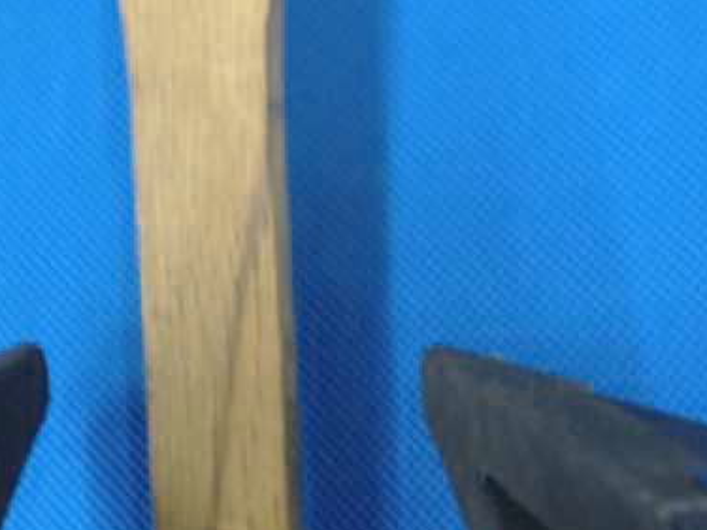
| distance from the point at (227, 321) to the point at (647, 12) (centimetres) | 10 |
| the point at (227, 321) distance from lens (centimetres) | 16 |
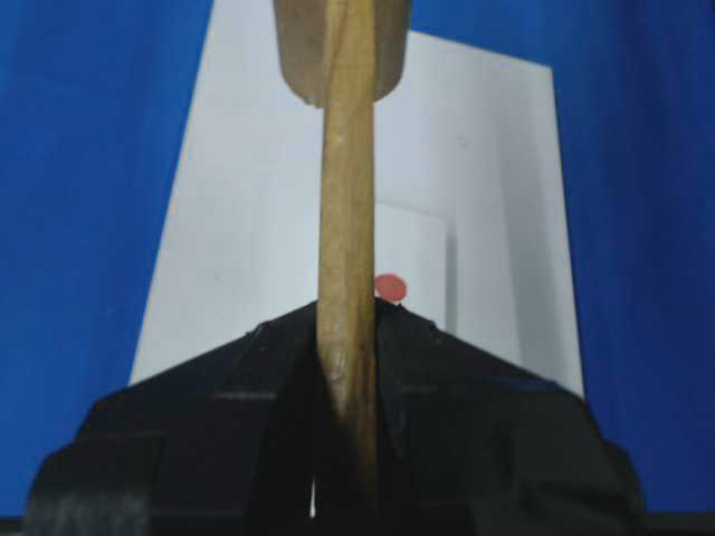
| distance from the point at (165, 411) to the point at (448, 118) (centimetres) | 40 |
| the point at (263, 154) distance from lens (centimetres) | 39 |
